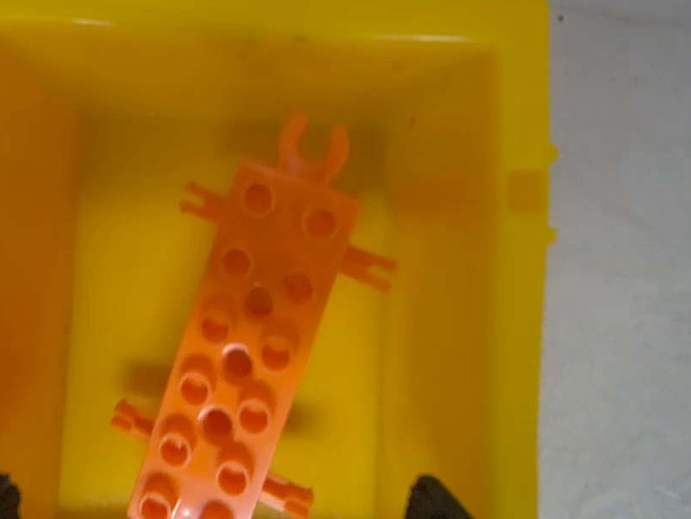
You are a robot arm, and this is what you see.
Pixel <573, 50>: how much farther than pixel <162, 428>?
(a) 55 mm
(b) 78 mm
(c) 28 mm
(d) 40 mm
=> a
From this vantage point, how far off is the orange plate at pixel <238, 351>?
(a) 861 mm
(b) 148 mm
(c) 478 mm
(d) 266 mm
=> b
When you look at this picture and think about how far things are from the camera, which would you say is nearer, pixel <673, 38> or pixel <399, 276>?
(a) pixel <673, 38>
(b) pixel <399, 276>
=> b
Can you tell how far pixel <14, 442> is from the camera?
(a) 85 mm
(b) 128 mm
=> b
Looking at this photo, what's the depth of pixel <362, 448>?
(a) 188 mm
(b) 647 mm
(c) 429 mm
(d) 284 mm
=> a
